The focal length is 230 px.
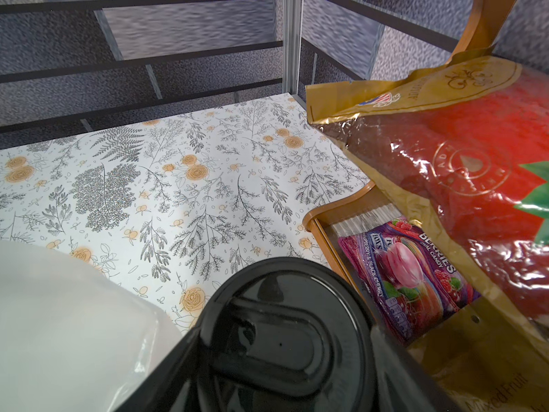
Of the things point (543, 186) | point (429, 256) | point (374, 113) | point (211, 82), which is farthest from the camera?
point (211, 82)

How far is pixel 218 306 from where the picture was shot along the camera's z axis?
0.093m

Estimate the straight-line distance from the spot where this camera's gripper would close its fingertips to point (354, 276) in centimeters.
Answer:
21.0

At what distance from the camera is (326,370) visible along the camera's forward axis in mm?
82

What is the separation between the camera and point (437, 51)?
0.295m

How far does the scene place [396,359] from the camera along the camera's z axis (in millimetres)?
74

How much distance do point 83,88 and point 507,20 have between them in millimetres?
697

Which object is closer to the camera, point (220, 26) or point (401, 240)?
point (401, 240)

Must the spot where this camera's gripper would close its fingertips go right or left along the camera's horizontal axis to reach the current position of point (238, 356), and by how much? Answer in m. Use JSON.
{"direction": "left", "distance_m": 0.019}

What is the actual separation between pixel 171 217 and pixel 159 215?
0.067ft

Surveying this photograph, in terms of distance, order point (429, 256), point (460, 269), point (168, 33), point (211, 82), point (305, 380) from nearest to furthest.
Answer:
point (305, 380) < point (460, 269) < point (429, 256) < point (168, 33) < point (211, 82)

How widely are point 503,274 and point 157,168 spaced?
0.475m

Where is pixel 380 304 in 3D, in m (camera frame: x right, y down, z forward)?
(0.120, 0.103, 0.254)

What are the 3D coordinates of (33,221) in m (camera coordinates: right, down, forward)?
(-0.363, 0.022, 0.365)

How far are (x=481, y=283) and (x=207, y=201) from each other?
1.147ft

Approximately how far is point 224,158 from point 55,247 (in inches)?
10.95

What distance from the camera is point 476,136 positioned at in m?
0.129

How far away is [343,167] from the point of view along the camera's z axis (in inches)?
17.25

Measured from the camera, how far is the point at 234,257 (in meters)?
0.321

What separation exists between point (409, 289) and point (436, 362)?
69mm

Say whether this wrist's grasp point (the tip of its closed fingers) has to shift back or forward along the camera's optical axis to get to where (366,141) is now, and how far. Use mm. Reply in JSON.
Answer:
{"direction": "forward", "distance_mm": 66}

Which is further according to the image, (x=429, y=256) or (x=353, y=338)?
(x=429, y=256)

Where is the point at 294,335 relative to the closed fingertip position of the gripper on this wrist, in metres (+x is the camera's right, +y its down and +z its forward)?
(0.003, -0.004, -0.005)

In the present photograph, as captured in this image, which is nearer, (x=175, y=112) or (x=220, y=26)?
(x=220, y=26)

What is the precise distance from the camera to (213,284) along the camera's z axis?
0.976 feet

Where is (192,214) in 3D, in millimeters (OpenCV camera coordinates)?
(-127, 13, 369)

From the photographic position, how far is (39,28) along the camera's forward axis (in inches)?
16.81
